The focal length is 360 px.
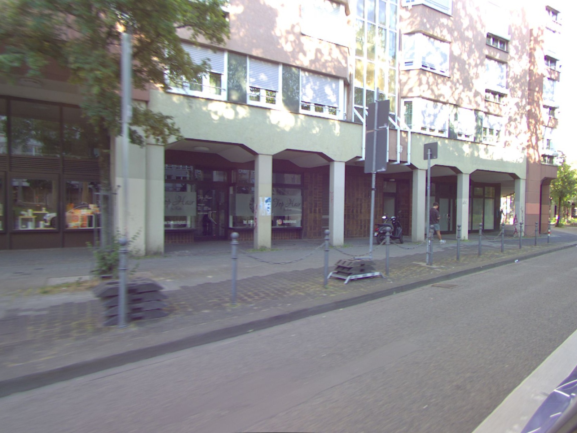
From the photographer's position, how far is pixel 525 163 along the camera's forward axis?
19829 millimetres

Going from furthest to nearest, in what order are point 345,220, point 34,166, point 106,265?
point 345,220 → point 34,166 → point 106,265

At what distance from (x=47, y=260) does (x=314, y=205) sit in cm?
1026

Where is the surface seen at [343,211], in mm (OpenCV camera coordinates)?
(2546, -226, 16734)

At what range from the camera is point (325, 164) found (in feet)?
52.8

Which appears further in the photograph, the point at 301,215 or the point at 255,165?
the point at 301,215

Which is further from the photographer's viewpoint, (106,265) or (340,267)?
(340,267)

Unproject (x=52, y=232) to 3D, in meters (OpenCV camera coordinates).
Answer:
(-7.49, 0.50, 11.16)

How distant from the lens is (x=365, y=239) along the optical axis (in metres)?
15.8

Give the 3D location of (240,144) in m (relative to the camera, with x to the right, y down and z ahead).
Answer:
(-1.58, -2.29, 11.75)

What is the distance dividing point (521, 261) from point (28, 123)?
740 inches

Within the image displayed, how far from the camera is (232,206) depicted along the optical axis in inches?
572

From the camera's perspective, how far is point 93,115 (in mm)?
5370

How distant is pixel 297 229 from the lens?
52.1 ft

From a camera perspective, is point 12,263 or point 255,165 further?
point 255,165

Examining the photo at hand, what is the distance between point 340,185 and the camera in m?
13.5

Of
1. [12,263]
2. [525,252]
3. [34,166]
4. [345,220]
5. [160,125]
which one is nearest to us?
[160,125]

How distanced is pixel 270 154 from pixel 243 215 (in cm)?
338

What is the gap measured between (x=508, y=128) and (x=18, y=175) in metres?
21.6

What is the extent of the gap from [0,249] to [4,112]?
527 cm

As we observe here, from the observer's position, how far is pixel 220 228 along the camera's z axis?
16574mm

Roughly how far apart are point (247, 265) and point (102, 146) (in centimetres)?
404

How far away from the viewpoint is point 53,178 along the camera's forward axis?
11.0 metres
